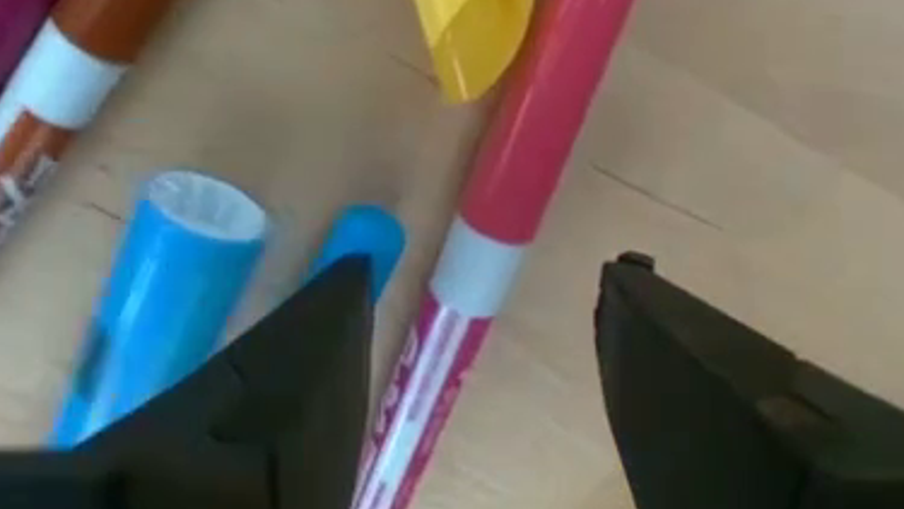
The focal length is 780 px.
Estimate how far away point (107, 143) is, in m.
0.116
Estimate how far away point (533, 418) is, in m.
0.138
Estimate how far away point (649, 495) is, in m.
0.090
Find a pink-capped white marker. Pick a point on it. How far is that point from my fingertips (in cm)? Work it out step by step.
Where the fingertips would meet: at (501, 306), depth: about 10.9 cm
Pink-capped white marker: at (553, 51), depth: about 10.8 cm
Ahead = object depth - fingertip depth = 10.8 - 10.9 = -0.1 cm
Right of the fingertips: about 0.7 cm
Down from the fingertips: about -3.5 cm
Straight-line distance = sqrt(ahead^2 + right^2 + down^2) = sqrt((-0.1)^2 + 0.7^2 + (-3.5)^2) = 3.6 cm
